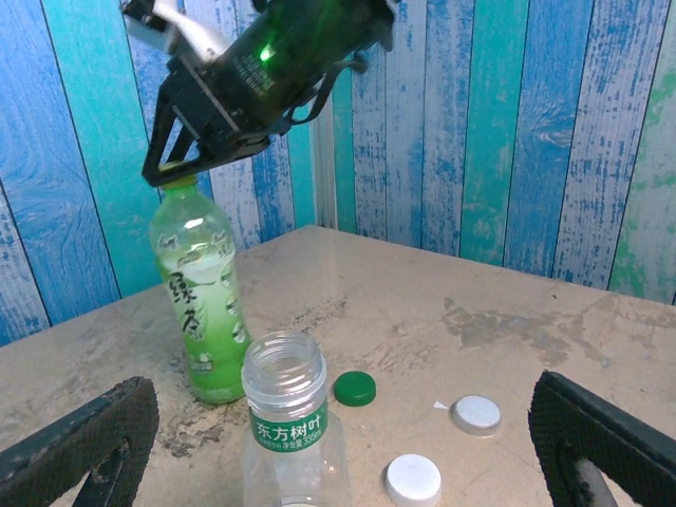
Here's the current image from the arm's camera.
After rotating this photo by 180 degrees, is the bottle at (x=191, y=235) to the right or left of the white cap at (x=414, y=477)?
Right.
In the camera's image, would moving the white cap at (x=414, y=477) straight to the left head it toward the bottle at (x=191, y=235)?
Yes.
